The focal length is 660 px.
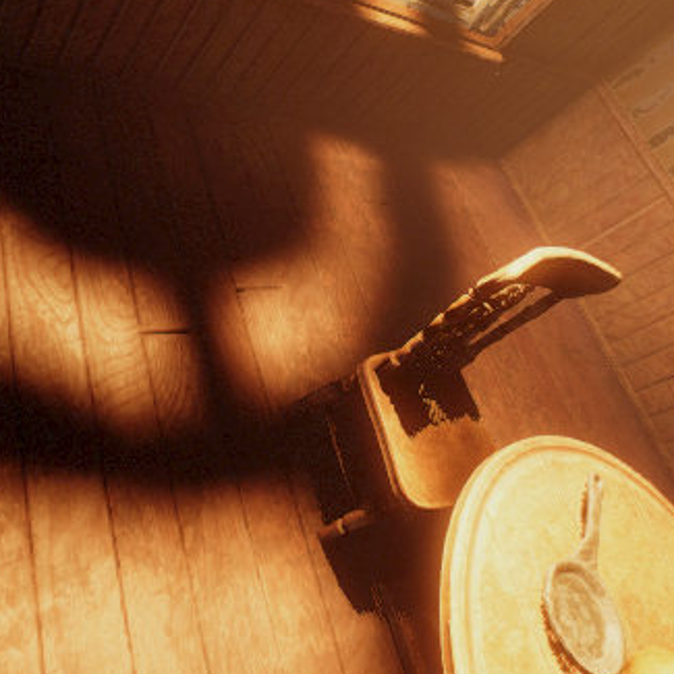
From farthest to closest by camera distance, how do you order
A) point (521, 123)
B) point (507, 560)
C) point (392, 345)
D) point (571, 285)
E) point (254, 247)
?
point (521, 123) > point (392, 345) > point (254, 247) > point (571, 285) > point (507, 560)

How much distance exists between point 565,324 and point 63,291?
317 centimetres

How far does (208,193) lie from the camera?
301cm

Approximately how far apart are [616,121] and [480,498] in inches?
128

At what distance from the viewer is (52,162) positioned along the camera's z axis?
8.31 ft

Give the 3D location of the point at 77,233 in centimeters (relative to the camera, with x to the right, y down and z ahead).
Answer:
(-103, -41, 248)

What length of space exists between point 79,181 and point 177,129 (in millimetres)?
676

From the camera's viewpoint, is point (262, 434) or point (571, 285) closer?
point (571, 285)

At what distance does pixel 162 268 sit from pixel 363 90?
1.71 m

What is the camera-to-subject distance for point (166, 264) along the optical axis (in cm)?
269

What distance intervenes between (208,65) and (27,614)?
7.80 feet

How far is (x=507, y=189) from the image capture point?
483 cm

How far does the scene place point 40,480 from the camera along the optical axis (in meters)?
2.05

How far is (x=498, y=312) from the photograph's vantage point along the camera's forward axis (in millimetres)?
2366

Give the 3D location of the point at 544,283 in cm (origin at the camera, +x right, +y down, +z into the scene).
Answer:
(64, -20, 225)

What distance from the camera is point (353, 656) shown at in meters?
2.52

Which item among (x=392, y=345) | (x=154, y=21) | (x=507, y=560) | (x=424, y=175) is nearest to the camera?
(x=507, y=560)

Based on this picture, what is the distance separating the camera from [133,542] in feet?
7.13

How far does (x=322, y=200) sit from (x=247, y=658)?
2.14 m

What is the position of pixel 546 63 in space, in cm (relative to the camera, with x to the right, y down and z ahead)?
(124, -167, 400)

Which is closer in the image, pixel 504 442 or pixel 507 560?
pixel 507 560

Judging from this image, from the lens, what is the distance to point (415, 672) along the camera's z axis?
258 cm

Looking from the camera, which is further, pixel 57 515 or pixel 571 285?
pixel 571 285
